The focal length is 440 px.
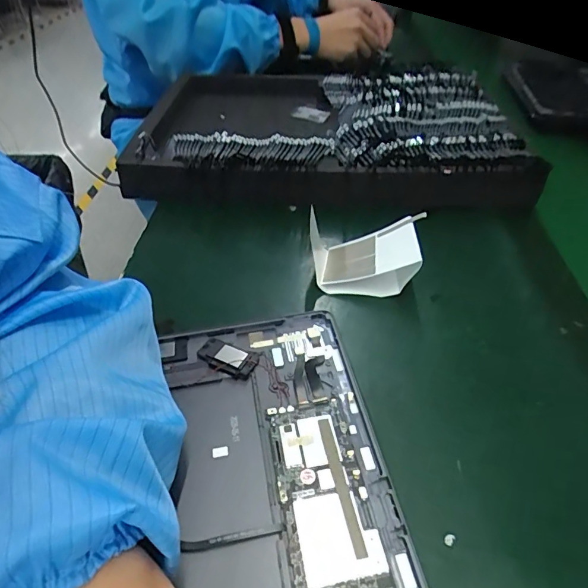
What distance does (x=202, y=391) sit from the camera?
0.280 m

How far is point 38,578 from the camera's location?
134 mm

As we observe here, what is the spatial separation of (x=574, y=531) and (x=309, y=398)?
0.157 m

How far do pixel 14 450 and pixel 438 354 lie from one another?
10.40 inches

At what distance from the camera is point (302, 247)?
0.404 m

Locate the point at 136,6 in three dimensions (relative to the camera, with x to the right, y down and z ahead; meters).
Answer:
(-0.215, -0.393, 0.596)

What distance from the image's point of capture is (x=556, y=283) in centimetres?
36.4

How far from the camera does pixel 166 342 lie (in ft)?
0.996

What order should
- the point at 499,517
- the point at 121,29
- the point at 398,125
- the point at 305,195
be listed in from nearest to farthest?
the point at 499,517 → the point at 305,195 → the point at 398,125 → the point at 121,29

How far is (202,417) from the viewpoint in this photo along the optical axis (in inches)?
10.44

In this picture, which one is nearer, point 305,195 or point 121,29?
point 305,195

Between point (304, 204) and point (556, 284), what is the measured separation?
0.778 feet

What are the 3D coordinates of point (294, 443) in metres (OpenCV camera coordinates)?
(0.000, 0.084, 0.245)

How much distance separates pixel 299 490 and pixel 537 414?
0.160 metres

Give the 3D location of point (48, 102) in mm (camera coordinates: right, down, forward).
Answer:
(-485, -378, 859)

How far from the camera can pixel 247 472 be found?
23.9 cm

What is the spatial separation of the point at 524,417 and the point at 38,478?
263mm

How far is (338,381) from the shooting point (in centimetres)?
27.8

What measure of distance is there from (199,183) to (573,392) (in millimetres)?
365

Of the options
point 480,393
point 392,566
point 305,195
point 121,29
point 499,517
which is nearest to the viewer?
point 392,566

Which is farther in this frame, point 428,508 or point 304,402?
point 304,402

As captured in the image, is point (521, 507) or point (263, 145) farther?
point (263, 145)

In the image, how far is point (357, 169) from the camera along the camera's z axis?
435mm
